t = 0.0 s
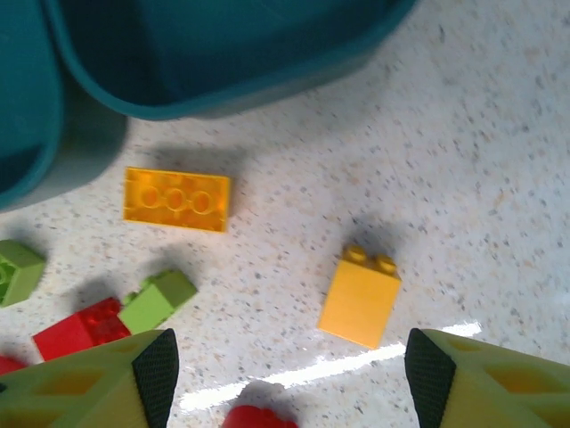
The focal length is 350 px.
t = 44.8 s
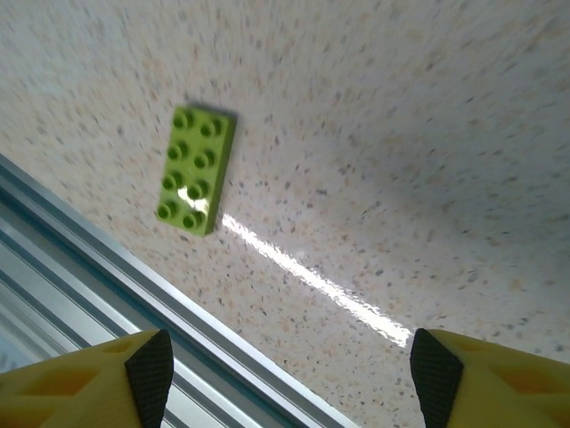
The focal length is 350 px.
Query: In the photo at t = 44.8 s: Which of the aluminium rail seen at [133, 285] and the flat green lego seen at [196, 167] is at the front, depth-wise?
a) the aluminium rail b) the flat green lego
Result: b)
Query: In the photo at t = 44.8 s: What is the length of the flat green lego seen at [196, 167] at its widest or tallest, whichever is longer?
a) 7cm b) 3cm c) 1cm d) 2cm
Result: a)
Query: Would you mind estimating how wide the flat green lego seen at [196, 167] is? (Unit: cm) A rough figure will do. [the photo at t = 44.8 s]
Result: 3cm
